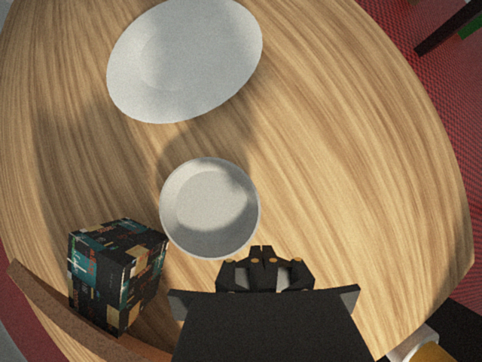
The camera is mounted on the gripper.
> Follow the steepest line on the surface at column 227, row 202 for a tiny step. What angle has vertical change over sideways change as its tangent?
approximately 0°
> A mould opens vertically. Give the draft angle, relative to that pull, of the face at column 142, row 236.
approximately 0°
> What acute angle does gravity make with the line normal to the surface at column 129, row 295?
approximately 90°
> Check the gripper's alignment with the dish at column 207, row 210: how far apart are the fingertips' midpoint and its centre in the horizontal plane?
approximately 2 inches
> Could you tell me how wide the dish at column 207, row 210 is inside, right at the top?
approximately 3 inches
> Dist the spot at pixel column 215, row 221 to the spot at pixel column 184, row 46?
approximately 7 inches
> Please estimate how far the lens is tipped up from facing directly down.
approximately 2°
